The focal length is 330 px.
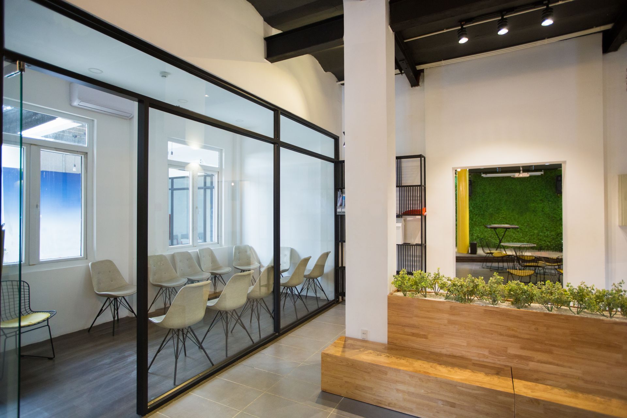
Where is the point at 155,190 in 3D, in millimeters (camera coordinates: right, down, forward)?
(-1355, -156, 2867)

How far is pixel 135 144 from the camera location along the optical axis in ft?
15.5

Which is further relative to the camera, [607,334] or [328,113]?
[328,113]

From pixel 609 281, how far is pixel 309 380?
4318 mm

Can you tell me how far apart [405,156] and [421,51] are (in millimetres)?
1621

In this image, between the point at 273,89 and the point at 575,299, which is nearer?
the point at 575,299

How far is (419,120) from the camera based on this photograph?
5.78m

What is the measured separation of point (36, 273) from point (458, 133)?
20.2ft

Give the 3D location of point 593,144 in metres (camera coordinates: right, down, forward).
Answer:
(3.85, -0.89, 4.59)

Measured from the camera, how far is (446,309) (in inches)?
116

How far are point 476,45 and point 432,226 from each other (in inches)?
111

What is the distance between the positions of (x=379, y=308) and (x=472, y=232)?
11270 mm

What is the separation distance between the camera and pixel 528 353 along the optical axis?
2.64 m

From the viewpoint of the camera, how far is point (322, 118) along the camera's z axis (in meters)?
5.68

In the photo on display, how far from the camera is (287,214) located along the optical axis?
467 cm

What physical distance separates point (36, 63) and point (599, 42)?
6328 mm

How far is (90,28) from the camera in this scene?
2.34m

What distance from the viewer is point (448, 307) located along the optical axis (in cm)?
293

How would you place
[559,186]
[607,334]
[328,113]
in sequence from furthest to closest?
[559,186]
[328,113]
[607,334]

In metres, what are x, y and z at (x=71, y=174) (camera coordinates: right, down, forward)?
(-3.15, -0.44, 4.33)

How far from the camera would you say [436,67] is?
559cm

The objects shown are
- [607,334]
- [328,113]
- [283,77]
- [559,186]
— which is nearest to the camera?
[607,334]

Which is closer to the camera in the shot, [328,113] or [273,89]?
[273,89]
